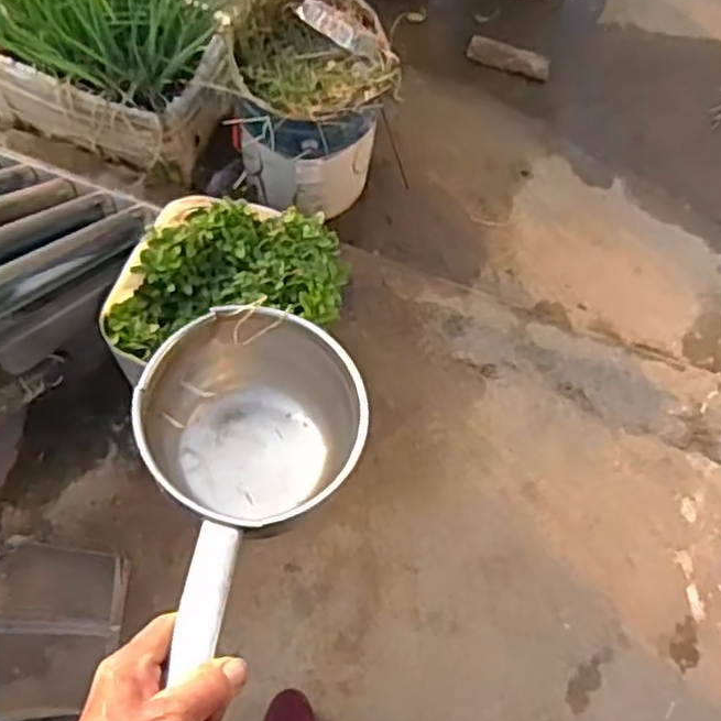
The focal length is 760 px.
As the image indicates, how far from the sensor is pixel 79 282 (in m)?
1.197

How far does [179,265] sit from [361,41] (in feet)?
1.786

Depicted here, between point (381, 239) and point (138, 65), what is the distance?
1.888 ft

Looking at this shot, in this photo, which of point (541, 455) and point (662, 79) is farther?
point (662, 79)

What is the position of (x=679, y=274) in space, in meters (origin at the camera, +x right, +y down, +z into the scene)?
(0.640, -0.170, 1.590)

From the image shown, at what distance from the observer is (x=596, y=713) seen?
120.6 centimetres

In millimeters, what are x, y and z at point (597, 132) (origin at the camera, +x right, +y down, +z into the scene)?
(516, -497, 1738)

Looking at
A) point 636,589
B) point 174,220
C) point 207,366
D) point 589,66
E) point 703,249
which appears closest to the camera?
point 207,366

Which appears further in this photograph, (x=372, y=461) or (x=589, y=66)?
(x=589, y=66)

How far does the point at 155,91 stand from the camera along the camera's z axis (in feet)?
4.555

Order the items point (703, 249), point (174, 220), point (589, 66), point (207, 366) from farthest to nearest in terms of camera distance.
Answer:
point (589, 66) → point (703, 249) → point (174, 220) → point (207, 366)

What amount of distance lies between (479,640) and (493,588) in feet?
0.285

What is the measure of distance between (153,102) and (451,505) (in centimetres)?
89.7

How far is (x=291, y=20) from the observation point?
1.382 metres

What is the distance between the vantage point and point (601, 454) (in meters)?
1.365

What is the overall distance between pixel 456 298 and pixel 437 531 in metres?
0.442

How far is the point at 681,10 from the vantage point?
183.6 cm

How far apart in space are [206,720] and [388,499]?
0.913 m

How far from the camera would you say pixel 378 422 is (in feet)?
4.349

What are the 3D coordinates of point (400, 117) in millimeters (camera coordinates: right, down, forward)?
(84, -528, 1705)

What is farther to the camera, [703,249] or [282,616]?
[703,249]

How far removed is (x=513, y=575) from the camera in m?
1.277

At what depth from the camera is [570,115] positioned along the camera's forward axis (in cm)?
175.7
